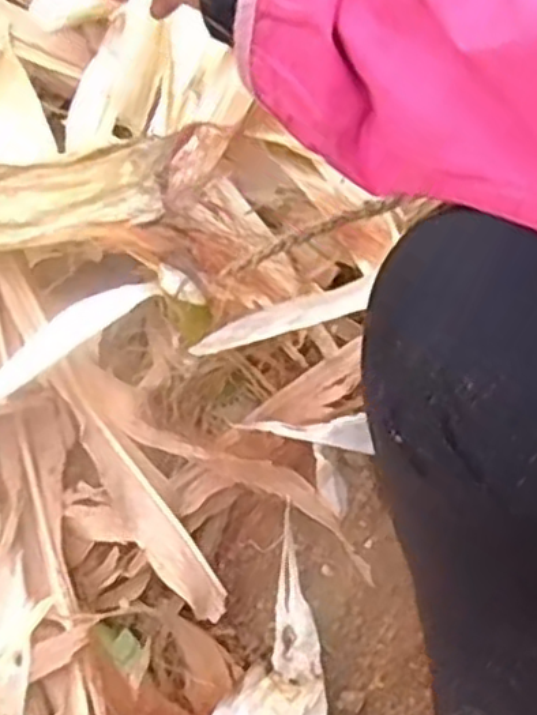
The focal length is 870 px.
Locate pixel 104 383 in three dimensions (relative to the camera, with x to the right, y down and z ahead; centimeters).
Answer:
(-11.2, 1.9, 59.7)

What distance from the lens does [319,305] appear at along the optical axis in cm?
57.0

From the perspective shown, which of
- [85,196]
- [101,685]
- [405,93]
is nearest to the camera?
[405,93]

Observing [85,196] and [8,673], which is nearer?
[8,673]

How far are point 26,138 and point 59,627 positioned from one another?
37.5 centimetres

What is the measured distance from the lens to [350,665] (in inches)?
22.77

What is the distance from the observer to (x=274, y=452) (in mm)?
583

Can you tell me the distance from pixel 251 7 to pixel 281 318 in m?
0.22

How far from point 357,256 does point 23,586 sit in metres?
0.32

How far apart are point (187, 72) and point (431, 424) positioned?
366 millimetres

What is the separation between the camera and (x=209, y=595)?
52.0 cm

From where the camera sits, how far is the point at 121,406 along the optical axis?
592 mm

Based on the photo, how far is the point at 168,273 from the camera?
522 millimetres

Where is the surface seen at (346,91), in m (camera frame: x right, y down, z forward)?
(0.032, -0.107, 0.361)

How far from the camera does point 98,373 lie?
59.9 cm

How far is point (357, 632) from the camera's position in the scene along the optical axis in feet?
1.90

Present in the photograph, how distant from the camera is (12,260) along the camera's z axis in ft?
2.08

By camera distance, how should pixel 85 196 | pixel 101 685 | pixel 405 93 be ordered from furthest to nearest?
pixel 85 196, pixel 101 685, pixel 405 93

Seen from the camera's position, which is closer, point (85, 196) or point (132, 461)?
point (132, 461)

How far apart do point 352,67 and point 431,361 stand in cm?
12.5

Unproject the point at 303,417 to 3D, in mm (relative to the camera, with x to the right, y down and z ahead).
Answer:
(23, 41, 577)

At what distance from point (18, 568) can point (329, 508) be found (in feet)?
0.70
